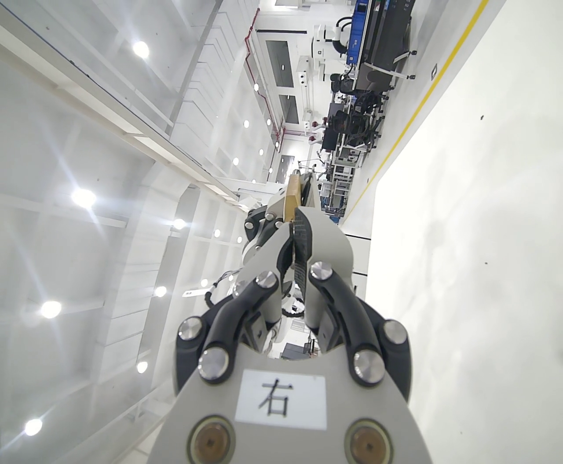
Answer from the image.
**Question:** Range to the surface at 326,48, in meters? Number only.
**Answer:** 3.57

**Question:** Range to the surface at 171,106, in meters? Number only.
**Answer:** 3.58

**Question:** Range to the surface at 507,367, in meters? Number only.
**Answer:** 0.13

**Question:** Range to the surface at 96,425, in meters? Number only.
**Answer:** 2.75

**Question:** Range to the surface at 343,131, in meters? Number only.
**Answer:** 4.52

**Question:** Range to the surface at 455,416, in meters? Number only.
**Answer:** 0.17

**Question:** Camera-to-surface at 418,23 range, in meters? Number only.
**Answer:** 2.55

